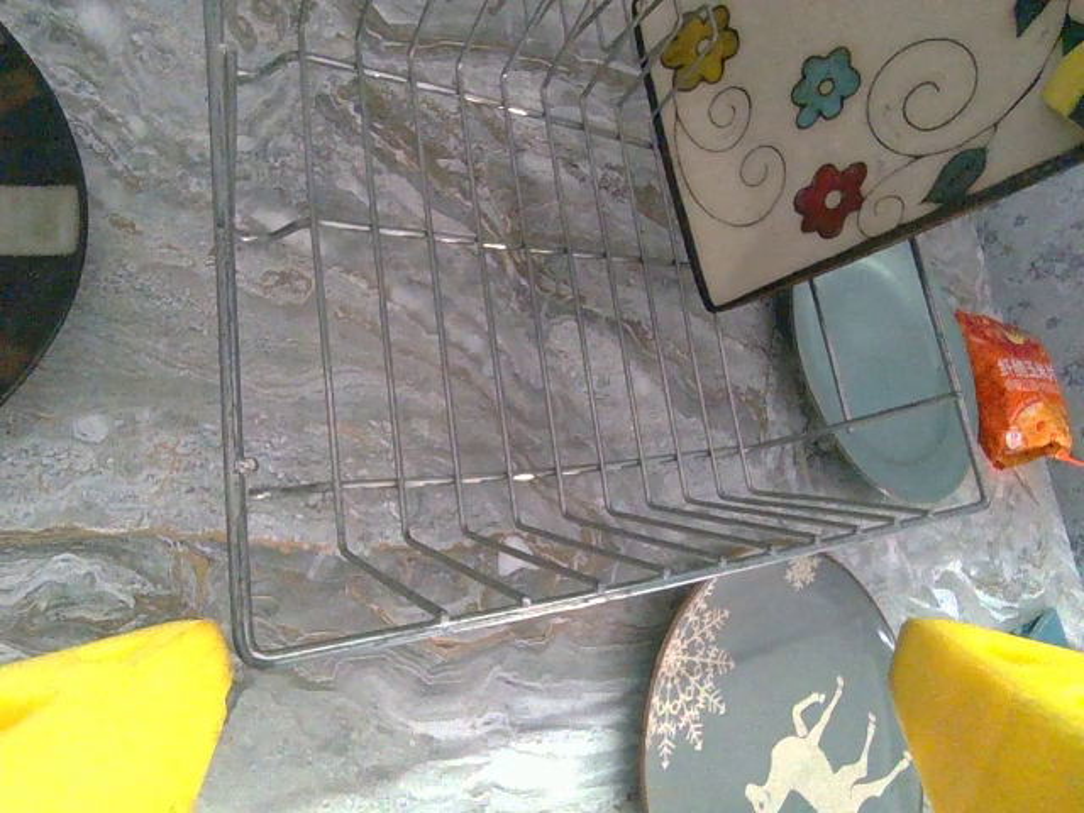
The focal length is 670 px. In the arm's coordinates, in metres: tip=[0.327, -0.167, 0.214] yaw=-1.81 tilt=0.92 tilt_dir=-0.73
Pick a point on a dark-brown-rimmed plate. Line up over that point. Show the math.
Dark-brown-rimmed plate: at (24, 221)
Spot straight below the gripper: (287, 642)
Error right in the image ≈ -0.108 m
Error up in the image ≈ 0.135 m
Image right, in the arm's axes = (cos(yaw), sin(yaw)) = (cos(-1.81), sin(-1.81)) = (-0.237, -0.972)
Image up, in the arm's axes = (-sin(yaw), cos(yaw)) = (0.972, -0.237)
Move = error right × image right + error up × image up = -0.108 × (-0.237, -0.972) + 0.135 × (0.972, -0.237) = (0.157, 0.073) m
Target = tip + move = (0.327, -0.167) + (0.157, 0.073) = (0.484, -0.094) m
Distance to move = √(0.157² + 0.073²) = 0.173 m
Lined up before the move (within 0.02 m)? 0.173 ≥ 0.02, so no
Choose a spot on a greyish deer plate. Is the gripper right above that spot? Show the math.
Greyish deer plate: at (781, 696)
Spot straight below the gripper: (287, 642)
Error right in the image ≈ 0.265 m
Error up in the image ≈ -0.029 m
Image right, in the arm's axes = (cos(yaw), sin(yaw)) = (cos(-1.81), sin(-1.81)) = (-0.237, -0.972)
Image up, in the arm's axes = (-sin(yaw), cos(yaw)) = (0.972, -0.237)
Move = error right × image right + error up × image up = 0.265 × (-0.237, -0.972) + (-0.029) × (0.972, -0.237) = (-0.091, -0.251) m
Target = tip + move = (0.327, -0.167) + (-0.091, -0.251) = (0.236, -0.418) m
Distance to move = √((-0.091)² + (-0.251)²) = 0.267 m
Lined up (within 0.02 m)? 0.267 ≥ 0.02, so no
